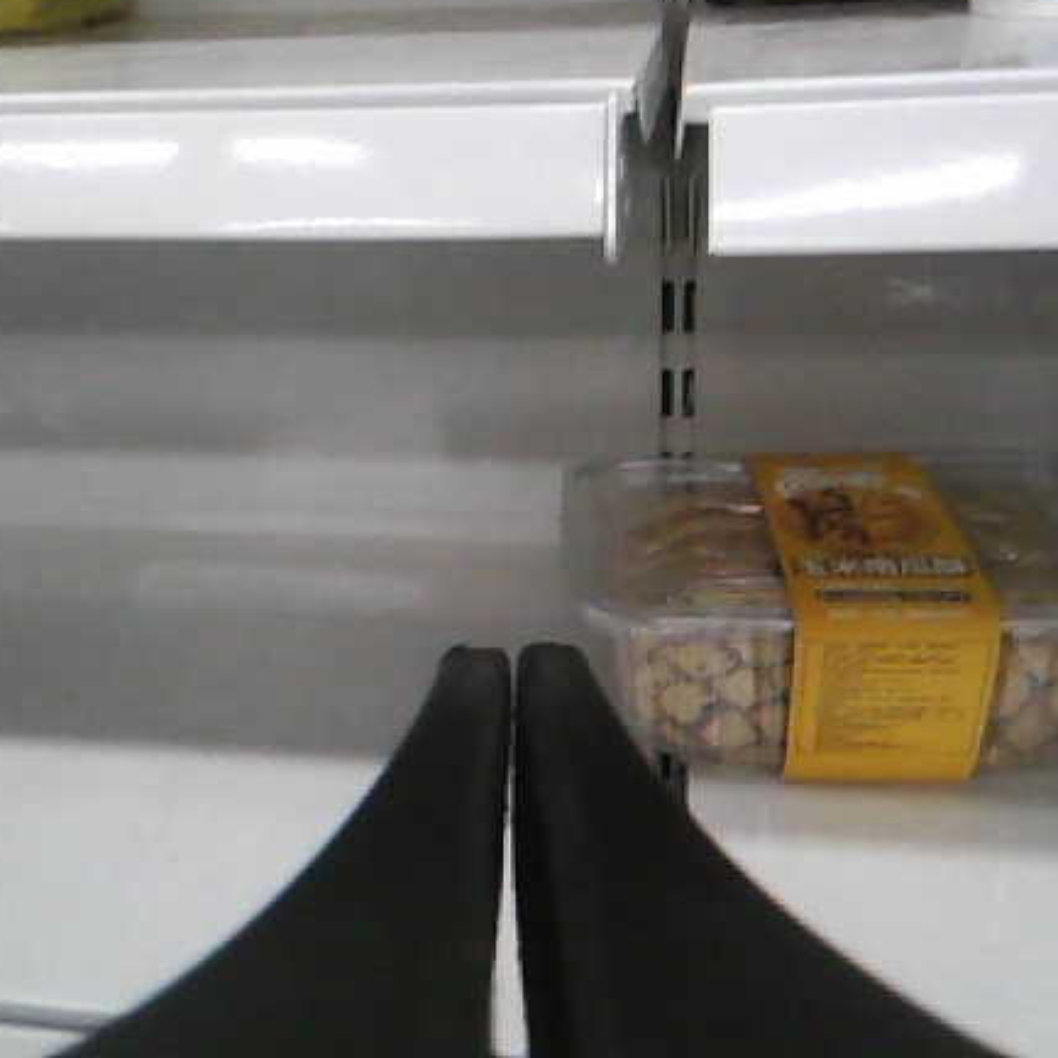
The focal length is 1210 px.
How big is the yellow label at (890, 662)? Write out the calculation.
Actual size ≈ 14.6 cm
Opposite edges: (870, 456), (902, 780)
Apparent size = √((902 - 870)² + (780 - 456)²) = 326 px
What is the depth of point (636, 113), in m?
0.26
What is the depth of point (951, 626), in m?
0.43
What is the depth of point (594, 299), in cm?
63.2
